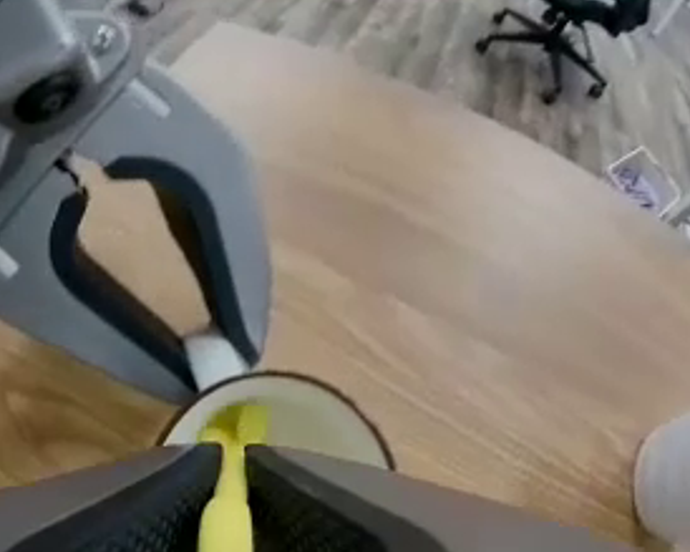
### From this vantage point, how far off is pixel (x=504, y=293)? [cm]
about 26.2 cm

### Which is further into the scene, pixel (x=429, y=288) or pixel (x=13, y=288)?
pixel (x=429, y=288)

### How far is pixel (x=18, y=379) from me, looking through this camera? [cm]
about 17.1 cm

